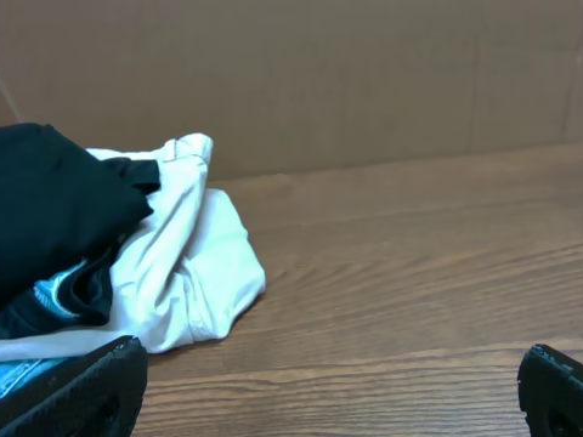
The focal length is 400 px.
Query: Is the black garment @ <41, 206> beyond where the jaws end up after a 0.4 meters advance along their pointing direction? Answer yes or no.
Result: no
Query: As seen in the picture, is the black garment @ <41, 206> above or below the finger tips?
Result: above
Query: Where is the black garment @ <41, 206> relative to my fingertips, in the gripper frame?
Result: left 0.224 meters, then down 0.050 meters, then forward 0.200 meters
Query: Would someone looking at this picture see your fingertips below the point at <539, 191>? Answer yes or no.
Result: yes
